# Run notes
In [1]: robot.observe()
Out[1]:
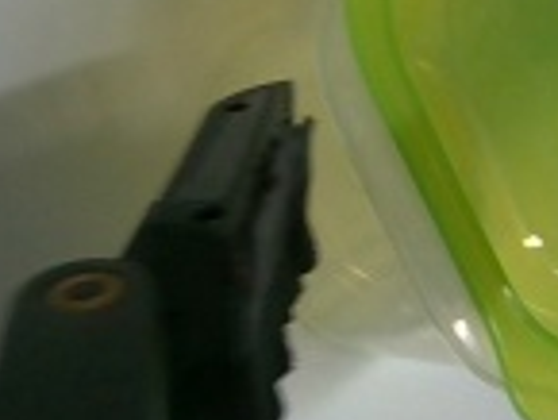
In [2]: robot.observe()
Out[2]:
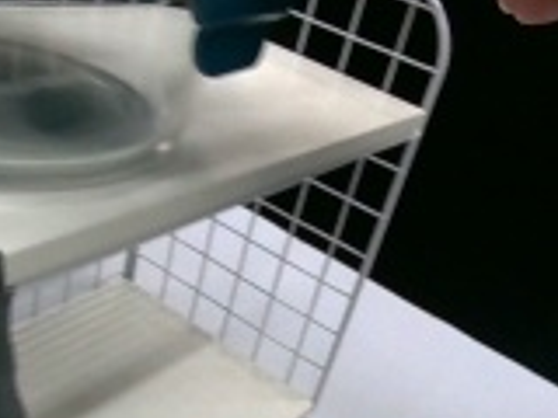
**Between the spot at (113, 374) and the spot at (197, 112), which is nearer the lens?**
The spot at (197, 112).

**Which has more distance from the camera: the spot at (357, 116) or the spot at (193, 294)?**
The spot at (193, 294).

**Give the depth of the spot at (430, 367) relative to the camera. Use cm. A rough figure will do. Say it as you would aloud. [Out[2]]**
Fifty-three centimetres.

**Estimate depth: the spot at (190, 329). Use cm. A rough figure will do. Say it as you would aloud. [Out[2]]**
Forty-seven centimetres.

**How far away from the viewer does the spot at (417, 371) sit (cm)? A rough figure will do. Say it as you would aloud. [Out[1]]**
Eighteen centimetres.

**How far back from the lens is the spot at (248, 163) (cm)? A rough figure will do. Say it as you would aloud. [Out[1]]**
Nine centimetres.

